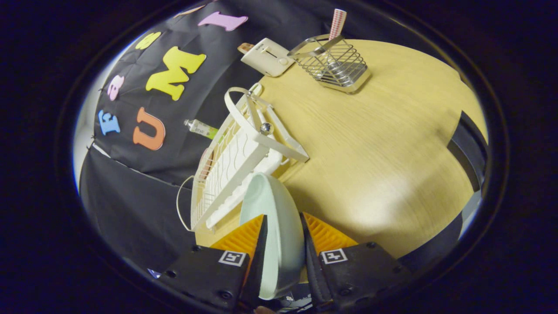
Prompt: Is the small tube located at column 201, row 128 more distant from the camera than 13 in?
Response: Yep

Prompt: Give me the range from the camera to the wooden table located at column 370, row 144.
Response: About 5.4 in

Prompt: Please report the distance between the lens and the spot at column 341, row 220.
Response: About 5.0 in

Prompt: Is the spot at column 391, row 106 in excess of 3 in from the lens?
Response: Yep

Prompt: Which has more distance from the camera: the spot at column 389, row 101 or the spot at column 191, row 87?
Response: The spot at column 191, row 87

Prompt: Could you figure out which of the spot at column 225, row 86 and the spot at column 307, row 226 is farther away?
Response: The spot at column 225, row 86

